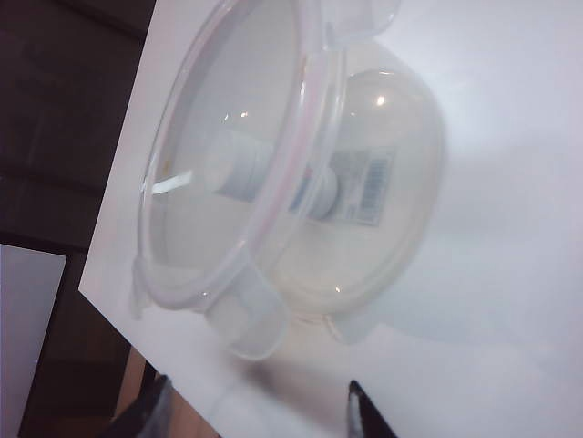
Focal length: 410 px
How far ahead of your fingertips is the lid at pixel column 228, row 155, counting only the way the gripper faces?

12.7 cm.

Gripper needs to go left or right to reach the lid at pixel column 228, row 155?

Left.

